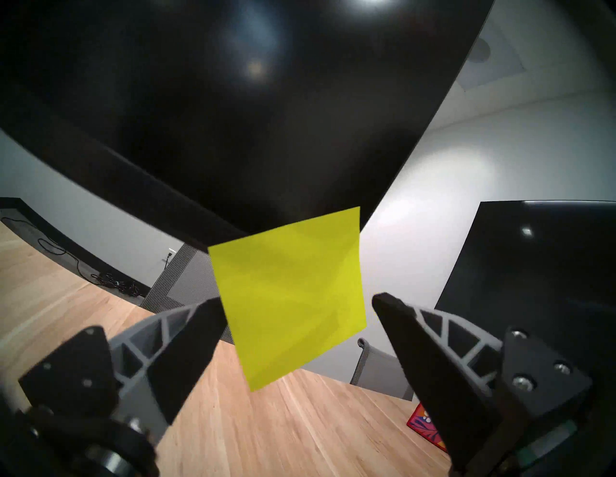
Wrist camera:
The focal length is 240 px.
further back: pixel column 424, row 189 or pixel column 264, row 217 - pixel column 424, row 189
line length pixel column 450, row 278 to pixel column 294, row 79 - 5 feet
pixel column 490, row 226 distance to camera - 4 feet
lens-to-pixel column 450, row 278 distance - 4 feet
